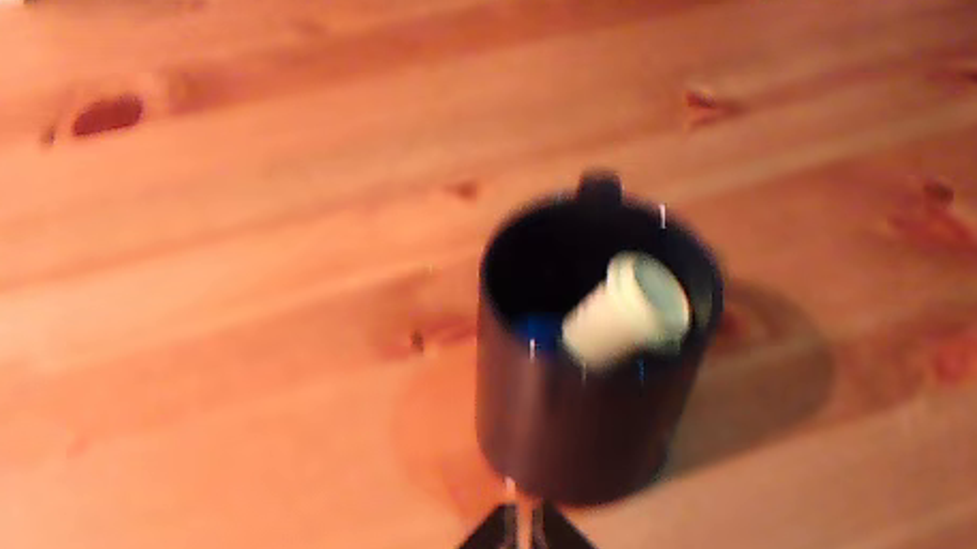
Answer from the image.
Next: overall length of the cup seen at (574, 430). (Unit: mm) 115 mm.
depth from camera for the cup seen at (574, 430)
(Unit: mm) 328 mm.
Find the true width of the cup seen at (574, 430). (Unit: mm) 76 mm.
